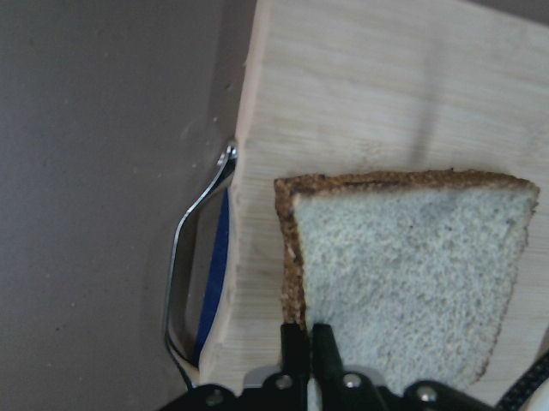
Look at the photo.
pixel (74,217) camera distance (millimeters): 146
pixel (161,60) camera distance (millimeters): 137
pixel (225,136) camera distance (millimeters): 150
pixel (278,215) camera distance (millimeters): 146
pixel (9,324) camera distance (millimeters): 153
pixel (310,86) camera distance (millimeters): 139
